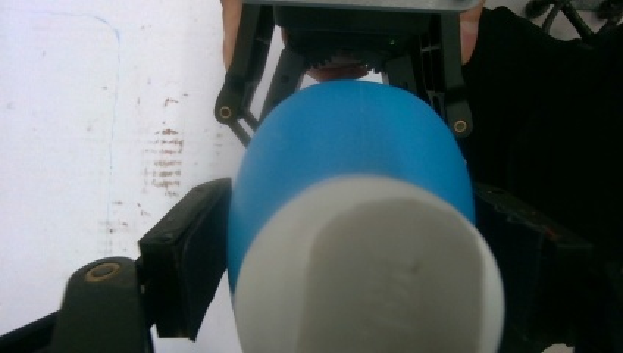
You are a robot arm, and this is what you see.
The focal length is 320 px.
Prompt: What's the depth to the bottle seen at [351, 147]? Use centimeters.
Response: 6 cm

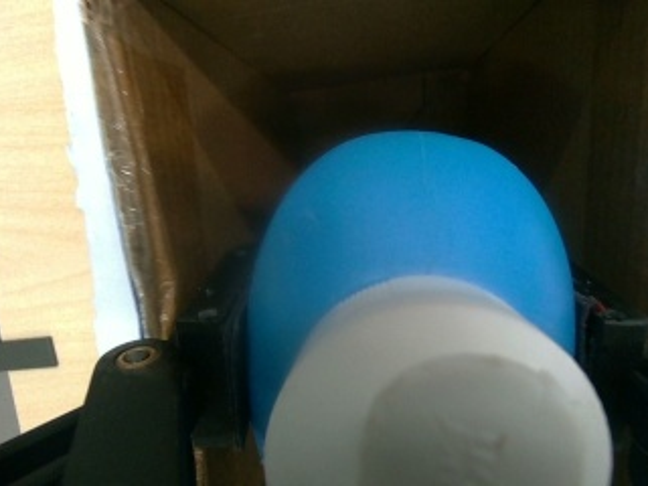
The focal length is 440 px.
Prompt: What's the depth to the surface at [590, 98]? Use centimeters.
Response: 9 cm

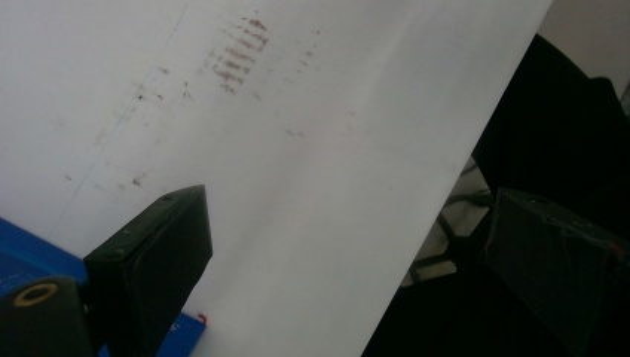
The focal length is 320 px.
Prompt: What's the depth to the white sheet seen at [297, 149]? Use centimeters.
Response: 30 cm

